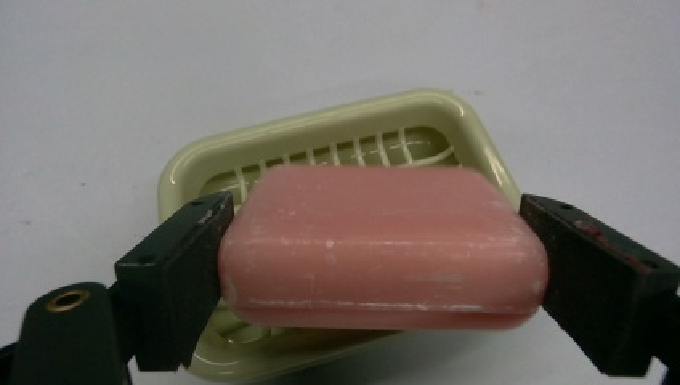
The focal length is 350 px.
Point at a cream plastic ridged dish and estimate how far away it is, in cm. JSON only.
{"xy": [416, 129], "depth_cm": 14.5}
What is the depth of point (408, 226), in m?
0.079
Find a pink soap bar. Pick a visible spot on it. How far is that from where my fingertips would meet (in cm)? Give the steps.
Where the fingertips would meet: pixel (369, 215), depth: about 11.4 cm
Pink soap bar: pixel (374, 247), depth: about 7.5 cm
Ahead = object depth - fingertip depth = 7.5 - 11.4 = -3.9 cm
Right of the fingertips: about -0.2 cm
Down from the fingertips: about 0.4 cm
Total distance = sqrt(ahead^2 + right^2 + down^2) = sqrt((-3.9)^2 + (-0.2)^2 + 0.4^2) = 3.9 cm
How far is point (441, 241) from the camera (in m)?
0.076
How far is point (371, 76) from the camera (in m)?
0.185
